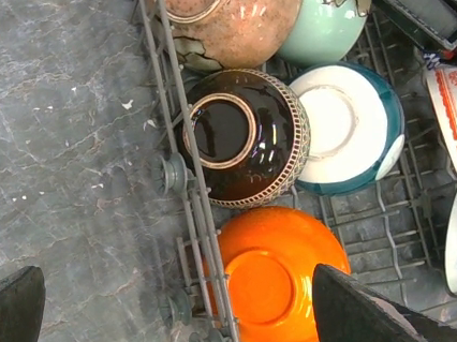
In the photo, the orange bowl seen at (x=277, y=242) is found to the right of the gripper.
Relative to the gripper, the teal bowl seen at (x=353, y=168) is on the right.
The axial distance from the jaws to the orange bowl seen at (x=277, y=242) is 11.1 cm.
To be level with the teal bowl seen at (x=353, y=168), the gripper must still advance 17.4 cm.
